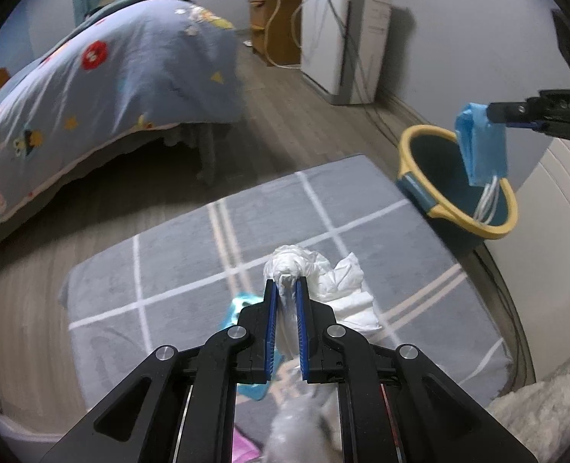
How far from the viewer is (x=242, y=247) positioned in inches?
10.67

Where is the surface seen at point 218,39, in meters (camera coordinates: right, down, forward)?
(-0.150, -0.428, 0.379)

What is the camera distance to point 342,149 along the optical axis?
28.70 inches

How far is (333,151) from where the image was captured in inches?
28.49

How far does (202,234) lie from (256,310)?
213mm

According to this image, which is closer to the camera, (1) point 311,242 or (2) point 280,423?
(2) point 280,423

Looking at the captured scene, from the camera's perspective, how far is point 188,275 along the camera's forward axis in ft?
0.825

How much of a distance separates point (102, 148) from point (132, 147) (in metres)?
0.093

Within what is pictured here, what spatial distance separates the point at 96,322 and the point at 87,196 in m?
0.690

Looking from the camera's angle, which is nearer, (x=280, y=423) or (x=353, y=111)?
(x=280, y=423)

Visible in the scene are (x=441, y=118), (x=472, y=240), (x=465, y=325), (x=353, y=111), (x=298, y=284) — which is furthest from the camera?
(x=353, y=111)

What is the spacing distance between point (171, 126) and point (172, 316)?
0.437 m

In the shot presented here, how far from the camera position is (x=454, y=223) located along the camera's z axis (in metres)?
0.260

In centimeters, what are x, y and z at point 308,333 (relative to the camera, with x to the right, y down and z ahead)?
(0.8, 3.5, 7.5)

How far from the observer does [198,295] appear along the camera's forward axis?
0.239 meters

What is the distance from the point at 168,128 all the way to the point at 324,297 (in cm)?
52.7

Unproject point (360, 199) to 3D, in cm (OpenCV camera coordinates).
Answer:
(10.2, -4.3, 30.6)

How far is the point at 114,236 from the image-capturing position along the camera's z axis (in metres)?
0.544

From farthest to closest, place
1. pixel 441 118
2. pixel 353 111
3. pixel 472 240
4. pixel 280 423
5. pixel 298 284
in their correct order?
pixel 353 111 > pixel 441 118 > pixel 472 240 > pixel 280 423 > pixel 298 284

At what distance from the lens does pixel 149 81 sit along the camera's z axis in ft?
1.202

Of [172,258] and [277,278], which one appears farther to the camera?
[172,258]

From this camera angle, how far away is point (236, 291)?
243mm

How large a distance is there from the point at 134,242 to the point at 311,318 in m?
0.285
